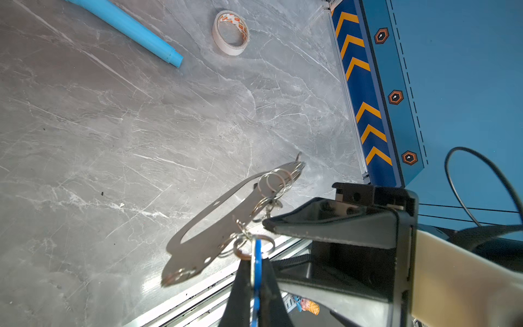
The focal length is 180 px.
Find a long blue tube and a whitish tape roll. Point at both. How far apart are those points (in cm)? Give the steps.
Long blue tube: at (146, 35), depth ≈ 36.1 cm
Whitish tape roll: at (227, 16), depth ≈ 46.3 cm
Gap in the image plane ≈ 18.3 cm
Depth gap = 46.3 − 36.1 = 10.2 cm
Distance = √(gap in the image plane² + depth gap²) = √(18.3² + 10.2²) = 21.0 cm
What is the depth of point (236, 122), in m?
0.463
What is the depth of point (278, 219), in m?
0.117
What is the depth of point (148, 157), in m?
0.371
